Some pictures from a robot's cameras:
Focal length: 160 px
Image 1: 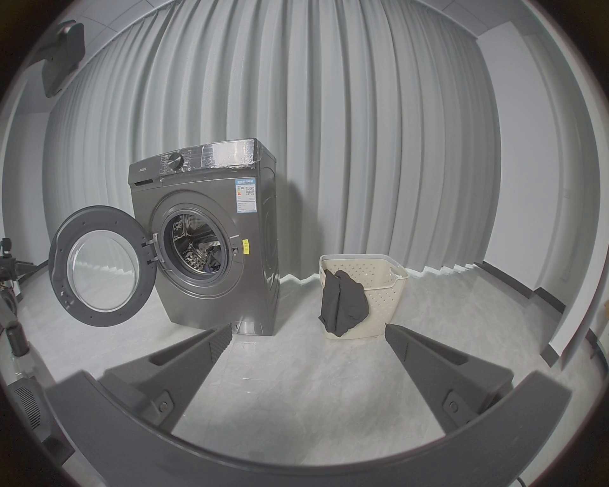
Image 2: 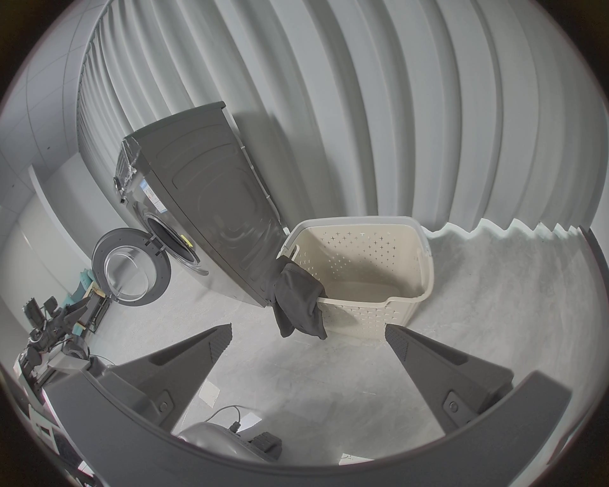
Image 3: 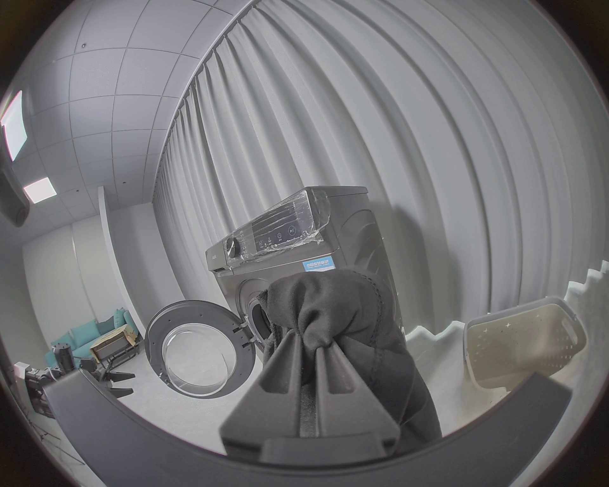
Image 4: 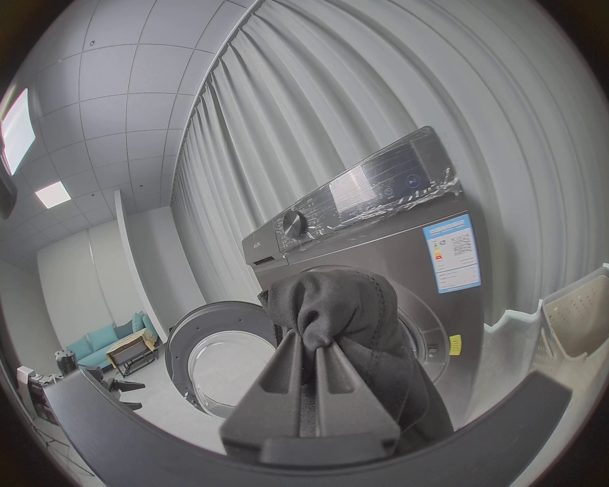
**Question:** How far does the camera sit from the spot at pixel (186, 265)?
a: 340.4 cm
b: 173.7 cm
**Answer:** a: 340.4 cm

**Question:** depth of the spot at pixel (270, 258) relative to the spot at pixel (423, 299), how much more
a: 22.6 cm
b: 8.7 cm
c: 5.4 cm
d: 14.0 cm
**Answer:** a: 22.6 cm

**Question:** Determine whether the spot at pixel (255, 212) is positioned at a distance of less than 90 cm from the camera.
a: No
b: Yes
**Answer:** a: No

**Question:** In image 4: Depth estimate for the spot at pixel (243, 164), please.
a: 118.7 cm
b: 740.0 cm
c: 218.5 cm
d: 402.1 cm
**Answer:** a: 118.7 cm

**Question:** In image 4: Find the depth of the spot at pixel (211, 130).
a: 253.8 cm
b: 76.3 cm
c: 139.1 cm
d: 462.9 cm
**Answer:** c: 139.1 cm

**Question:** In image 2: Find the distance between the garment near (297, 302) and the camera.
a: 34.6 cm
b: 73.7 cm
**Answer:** a: 34.6 cm

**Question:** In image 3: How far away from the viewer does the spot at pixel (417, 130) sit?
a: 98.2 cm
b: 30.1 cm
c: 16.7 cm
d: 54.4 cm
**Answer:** d: 54.4 cm

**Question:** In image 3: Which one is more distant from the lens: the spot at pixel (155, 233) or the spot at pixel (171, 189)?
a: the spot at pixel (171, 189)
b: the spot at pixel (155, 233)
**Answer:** b: the spot at pixel (155, 233)

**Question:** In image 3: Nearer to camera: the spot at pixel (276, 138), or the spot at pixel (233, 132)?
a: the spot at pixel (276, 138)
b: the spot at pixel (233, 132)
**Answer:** a: the spot at pixel (276, 138)

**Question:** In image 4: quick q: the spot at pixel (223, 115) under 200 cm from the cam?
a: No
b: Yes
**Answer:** b: Yes

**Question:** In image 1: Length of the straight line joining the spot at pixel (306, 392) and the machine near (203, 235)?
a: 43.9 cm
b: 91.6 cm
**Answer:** b: 91.6 cm

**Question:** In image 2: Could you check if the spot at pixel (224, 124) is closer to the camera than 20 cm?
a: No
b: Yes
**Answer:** a: No

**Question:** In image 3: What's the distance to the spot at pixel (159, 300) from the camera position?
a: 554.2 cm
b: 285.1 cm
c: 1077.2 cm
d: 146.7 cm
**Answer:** b: 285.1 cm

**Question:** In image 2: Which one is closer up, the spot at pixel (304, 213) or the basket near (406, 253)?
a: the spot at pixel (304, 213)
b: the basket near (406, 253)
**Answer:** b: the basket near (406, 253)

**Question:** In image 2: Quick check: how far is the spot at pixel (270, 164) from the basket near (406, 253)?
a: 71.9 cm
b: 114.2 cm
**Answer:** a: 71.9 cm

